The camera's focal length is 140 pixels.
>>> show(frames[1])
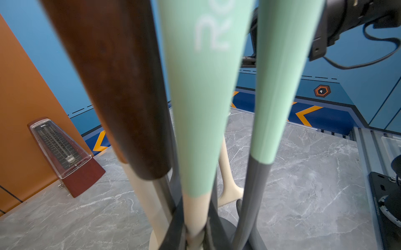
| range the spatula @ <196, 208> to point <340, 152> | 56.4 cm |
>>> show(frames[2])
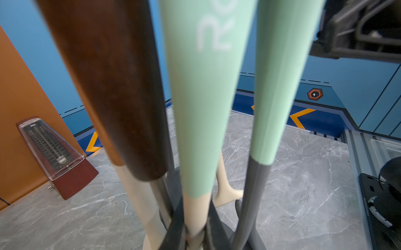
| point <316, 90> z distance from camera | 52.0 cm |
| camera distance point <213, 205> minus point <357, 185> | -26.8 cm |
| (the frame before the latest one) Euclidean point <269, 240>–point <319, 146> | 33.9 cm |
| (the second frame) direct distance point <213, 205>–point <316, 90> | 63.8 cm |
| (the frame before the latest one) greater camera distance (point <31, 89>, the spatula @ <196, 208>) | point <31, 89> |
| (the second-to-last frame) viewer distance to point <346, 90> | 47.4 cm |
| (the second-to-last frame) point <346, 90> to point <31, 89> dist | 95.2 cm |
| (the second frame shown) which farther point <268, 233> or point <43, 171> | point <43, 171> |
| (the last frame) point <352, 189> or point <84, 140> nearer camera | point <352, 189> |
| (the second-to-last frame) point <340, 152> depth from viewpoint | 42.1 cm |
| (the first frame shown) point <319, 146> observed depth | 44.7 cm |
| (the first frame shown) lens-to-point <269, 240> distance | 27.3 cm |
